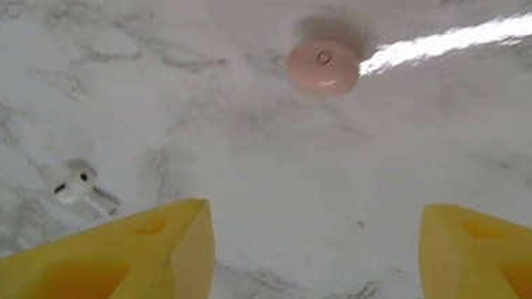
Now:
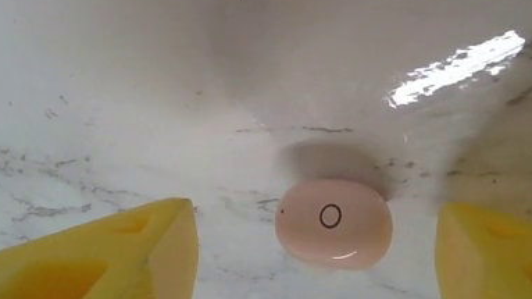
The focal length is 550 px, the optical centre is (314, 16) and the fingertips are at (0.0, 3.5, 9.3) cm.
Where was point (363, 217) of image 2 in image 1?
[344, 63]
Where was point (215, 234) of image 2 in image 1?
[235, 81]
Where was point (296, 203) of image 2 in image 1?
[300, 53]
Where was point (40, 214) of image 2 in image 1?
[96, 59]
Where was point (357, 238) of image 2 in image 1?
[338, 75]
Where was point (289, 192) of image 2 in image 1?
[295, 47]
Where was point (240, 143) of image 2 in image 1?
[269, 12]
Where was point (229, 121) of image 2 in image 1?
out of view
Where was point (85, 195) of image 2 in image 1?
[140, 45]
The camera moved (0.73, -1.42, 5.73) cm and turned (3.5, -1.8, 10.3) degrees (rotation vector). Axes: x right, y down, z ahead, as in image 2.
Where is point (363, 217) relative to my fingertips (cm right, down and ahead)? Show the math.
Same point in image 1: (344, 63)
Lens distortion: small
Without the rotation = (344, 63) rotated by (-3.5, 1.8, -10.3) degrees = (373, 89)
Disparity in y = 89 - 217 = -128 px
Pixels from centre = 89 - 16 = 73 px
Depth = (focal length * move down - pixels from centre * move ahead) / disparity = (550 * (-1.42) - 73 * 5.73) / (-128) = (-781 - 418.29) / (-128) = -1199.29 / (-128) = 9.4 cm
Right of the camera = (x - centre x) * depth / focal length = (363 - 314) * 9.4 / 550 = 0.8 cm
Down from the camera = (y - centre y) * depth / focal length = (217 - 16) * 9.4 / 550 = 3.4 cm
Offset = (right, down, depth) - fingertips = (0.8, 3.4, 9.4) - (0.0, 3.5, 9.3) = (0.8, -0.1, 0.1) cm
Is that point where the fingertips would close? yes
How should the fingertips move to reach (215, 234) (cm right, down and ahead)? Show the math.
Same point in image 1: (235, 81)
Lens distortion: small
Without the rotation = (235, 81) rotated by (-3.5, 1.8, -10.3) degrees = (268, 127)
Disparity in y = 127 - 234 = -107 px
Pixels from centre = 127 - 16 = 111 px
Depth = (focal length * move down - pixels from centre * move ahead) / disparity = (550 * (-1.42) - 111 * 5.73) / (-107) = (-781 - 636.03) / (-107) = -1417.03 / (-107) = 13.2 cm
Right of the camera = (x - centre x) * depth / focal length = (215 - 314) * 13.2 / 550 = -2.4 cm
Down from the camera = (y - centre y) * depth / focal length = (234 - 16) * 13.2 / 550 = 5.2 cm
Offset = (right, down, depth) - fingertips = (-2.4, 5.2, 13.2) - (0.0, 3.5, 9.3) = (-2.4, 1.7, 3.9) cm
Is that point where the fingertips would close? no
